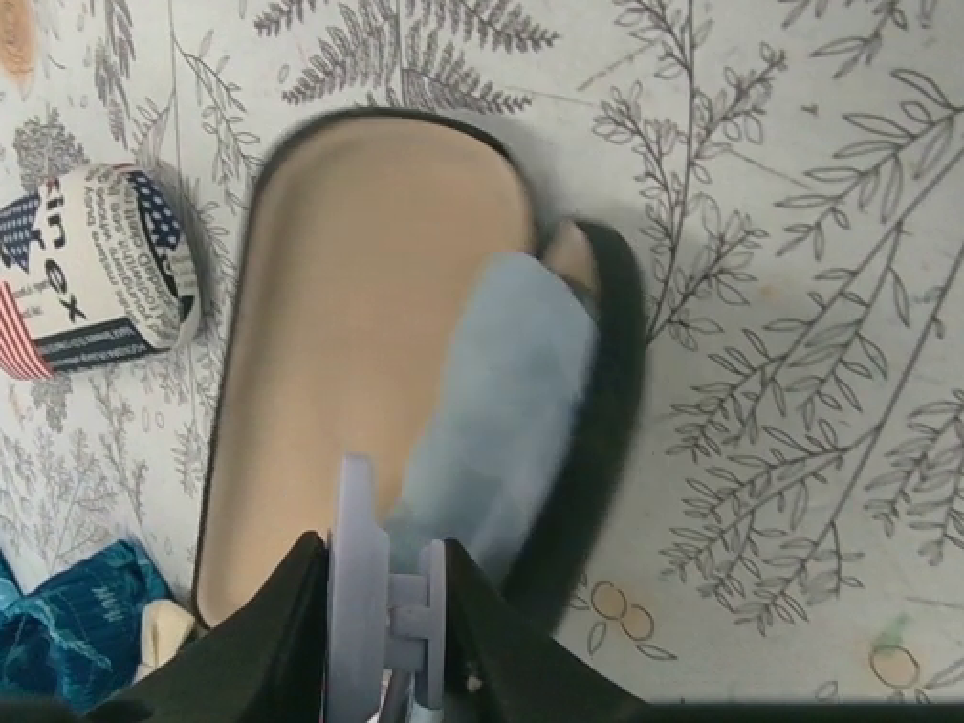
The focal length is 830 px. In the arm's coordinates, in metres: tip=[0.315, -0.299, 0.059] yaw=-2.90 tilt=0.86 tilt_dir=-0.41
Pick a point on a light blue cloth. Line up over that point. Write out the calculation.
Light blue cloth: pixel (492, 446)
Where the gripper would land: (554, 458)
Offset right in the image ≈ 0.008 m (measured parallel to the ground, though from here the point appears left of the landing spot)
Offset up in the image ≈ 0.017 m
Image right, in the arm's axes = (cos(yaw), sin(yaw)) = (cos(-2.90), sin(-2.90)) = (-0.971, -0.239)
Image up, in the arm's axes = (-sin(yaw), cos(yaw)) = (0.239, -0.971)
Move = offset right × image right + offset up × image up = 0.008 × (-0.971, -0.239) + 0.017 × (0.239, -0.971) = (-0.004, -0.018) m
Target = tip + move = (0.315, -0.299) + (-0.004, -0.018) = (0.311, -0.317) m
Length of the move = √((-0.004)² + (-0.018)²) = 0.018 m
Already lined up (within 0.02 m)? 0.018 < 0.02, so yes
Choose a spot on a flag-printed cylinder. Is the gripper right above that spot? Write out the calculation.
Flag-printed cylinder: pixel (75, 272)
Where the gripper would land: (554, 458)
Offset right in the image ≈ -0.149 m
Offset up in the image ≈ 0.027 m
Image right, in the arm's axes = (cos(yaw), sin(yaw)) = (cos(-2.90), sin(-2.90)) = (-0.971, -0.239)
Image up, in the arm's axes = (-sin(yaw), cos(yaw)) = (0.239, -0.971)
Move = offset right × image right + offset up × image up = -0.149 × (-0.971, -0.239) + 0.027 × (0.239, -0.971) = (0.151, 0.009) m
Target = tip + move = (0.315, -0.299) + (0.151, 0.009) = (0.466, -0.290) m
Length of the move = √(0.151² + 0.009²) = 0.151 m
Lined up (within 0.02 m)? 0.151 ≥ 0.02, so no
